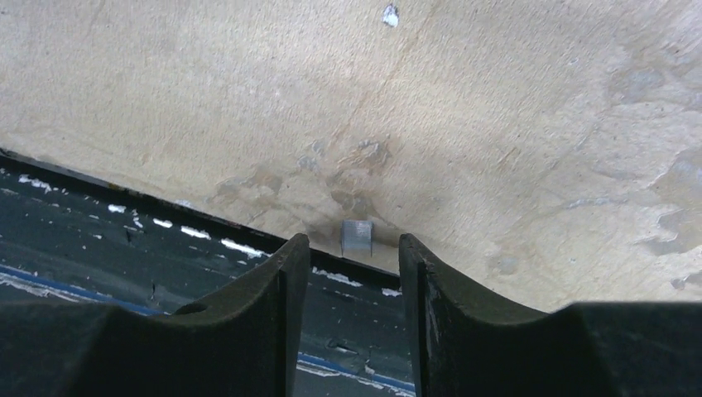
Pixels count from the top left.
Is pixel (64, 53) nearer the camera than pixel (663, 336), or is it the reverse? Answer in a sentence.
Pixel (663, 336) is closest.
From pixel (371, 59), how far is pixel (64, 53)? Tell me briefly.
~10.9 cm
ok so pixel (371, 59) and pixel (190, 279), which one is further away from the camera in this shot
Answer in a sentence.
Pixel (190, 279) sits farther back.
Estimate how far from the lens pixel (533, 84) is. Answer in a sentence.
It's 11.6 cm away.
